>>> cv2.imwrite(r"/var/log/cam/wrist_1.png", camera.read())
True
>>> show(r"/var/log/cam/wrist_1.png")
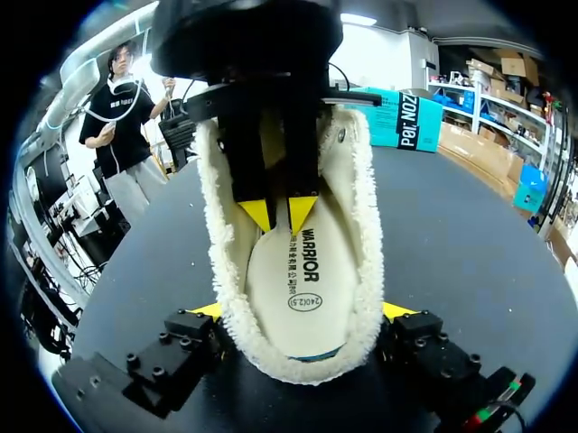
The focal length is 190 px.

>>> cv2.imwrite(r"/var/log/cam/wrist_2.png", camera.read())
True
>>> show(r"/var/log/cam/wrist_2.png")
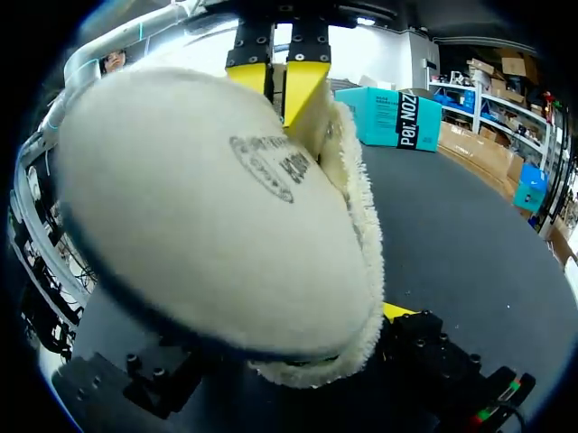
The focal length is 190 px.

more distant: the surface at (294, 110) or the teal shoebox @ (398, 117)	teal shoebox @ (398, 117)
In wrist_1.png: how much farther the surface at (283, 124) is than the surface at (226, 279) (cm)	2.3
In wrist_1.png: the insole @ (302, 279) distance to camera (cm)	10.0
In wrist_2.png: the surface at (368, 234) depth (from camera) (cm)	7.9
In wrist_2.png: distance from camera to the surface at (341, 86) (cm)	234.6
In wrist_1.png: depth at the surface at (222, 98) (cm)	7.7
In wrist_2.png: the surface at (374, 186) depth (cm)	23.6
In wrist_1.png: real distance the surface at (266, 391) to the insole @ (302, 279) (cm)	6.8
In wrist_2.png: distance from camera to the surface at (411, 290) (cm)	11.4
